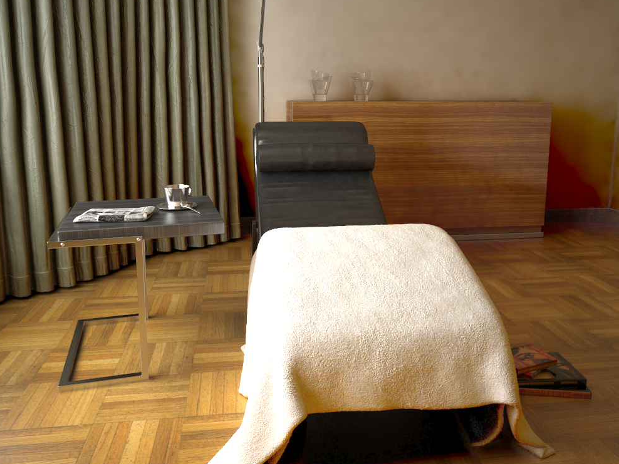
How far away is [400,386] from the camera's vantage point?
1379 mm

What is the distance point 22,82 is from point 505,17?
307cm

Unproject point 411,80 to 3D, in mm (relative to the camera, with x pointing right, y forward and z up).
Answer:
(710, 3755, 1049)

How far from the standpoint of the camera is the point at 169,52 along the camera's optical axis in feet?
10.0

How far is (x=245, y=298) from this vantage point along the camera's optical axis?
262cm

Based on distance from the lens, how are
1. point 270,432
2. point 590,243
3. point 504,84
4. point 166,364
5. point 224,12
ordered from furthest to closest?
point 504,84
point 590,243
point 224,12
point 166,364
point 270,432

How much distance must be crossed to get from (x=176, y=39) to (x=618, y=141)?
322cm

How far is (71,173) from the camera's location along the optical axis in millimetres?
2666

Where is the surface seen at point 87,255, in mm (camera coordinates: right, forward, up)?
(-1101, 2773, -113)

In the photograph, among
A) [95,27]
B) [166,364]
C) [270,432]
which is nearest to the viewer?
[270,432]

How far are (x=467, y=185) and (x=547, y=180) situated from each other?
934 millimetres

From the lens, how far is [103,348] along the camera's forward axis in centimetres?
212

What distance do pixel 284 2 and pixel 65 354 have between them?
2.54 metres

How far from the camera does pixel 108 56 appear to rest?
2.77 metres

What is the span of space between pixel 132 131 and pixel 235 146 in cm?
72

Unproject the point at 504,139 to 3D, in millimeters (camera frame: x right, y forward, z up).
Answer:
(1241, 3485, 591)

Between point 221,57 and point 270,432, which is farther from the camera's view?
point 221,57

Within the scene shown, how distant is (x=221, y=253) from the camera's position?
3.32 metres

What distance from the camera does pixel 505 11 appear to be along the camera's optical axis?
372 centimetres

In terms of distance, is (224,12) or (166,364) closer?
(166,364)

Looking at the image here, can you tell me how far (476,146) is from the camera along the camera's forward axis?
11.4 ft

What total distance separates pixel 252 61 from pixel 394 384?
108 inches

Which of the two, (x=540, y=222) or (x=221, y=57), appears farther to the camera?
(x=540, y=222)
